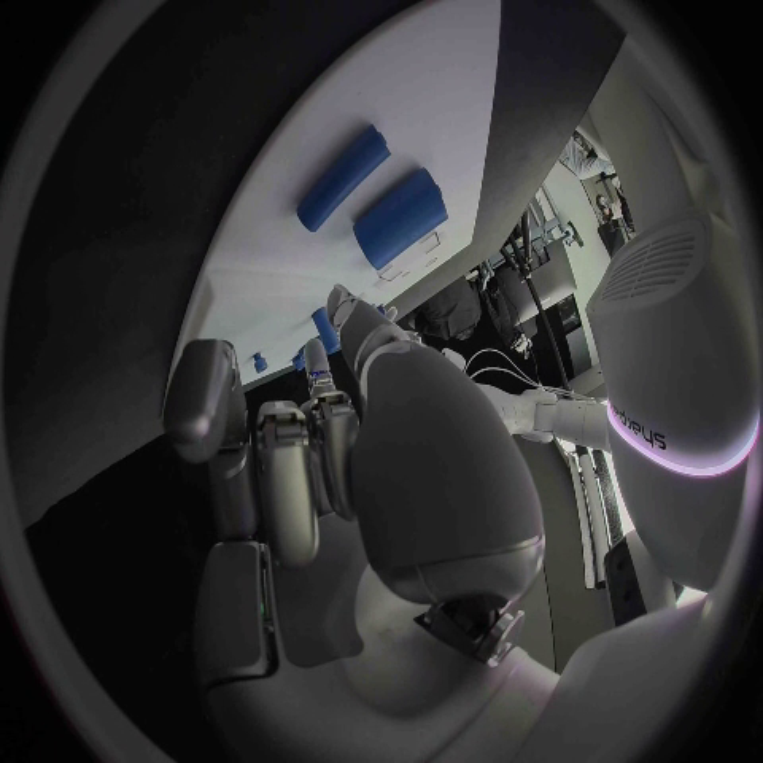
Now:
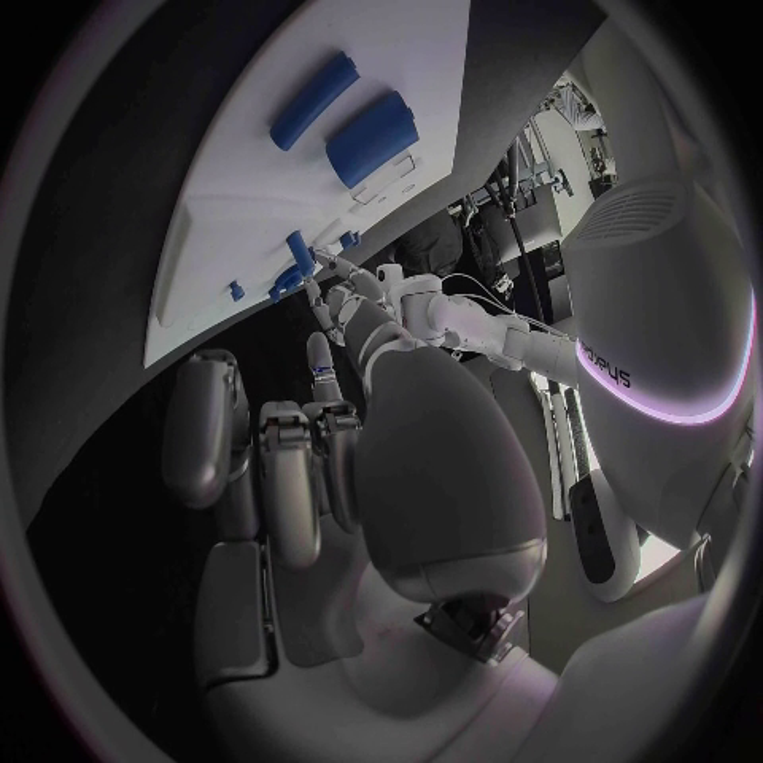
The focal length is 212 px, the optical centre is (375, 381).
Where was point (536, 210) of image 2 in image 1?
[550, 267]
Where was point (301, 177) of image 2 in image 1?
[327, 255]
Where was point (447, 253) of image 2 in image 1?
[466, 318]
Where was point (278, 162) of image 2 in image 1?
[304, 242]
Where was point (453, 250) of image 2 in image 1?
[472, 314]
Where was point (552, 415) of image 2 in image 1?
[580, 478]
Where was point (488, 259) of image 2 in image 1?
[506, 321]
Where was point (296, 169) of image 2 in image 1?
[322, 247]
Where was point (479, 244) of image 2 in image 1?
[496, 305]
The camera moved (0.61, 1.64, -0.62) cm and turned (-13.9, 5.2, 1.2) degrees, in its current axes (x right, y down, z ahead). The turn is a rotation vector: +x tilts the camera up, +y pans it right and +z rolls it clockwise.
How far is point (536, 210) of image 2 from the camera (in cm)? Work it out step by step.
Same point in image 1: (550, 267)
Lens distortion: too large to triangulate
Depth by eye: about 110.7 cm
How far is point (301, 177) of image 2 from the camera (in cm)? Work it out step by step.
Same point in image 1: (327, 255)
Lens distortion: too large to triangulate
Depth by eye: about 13.3 cm
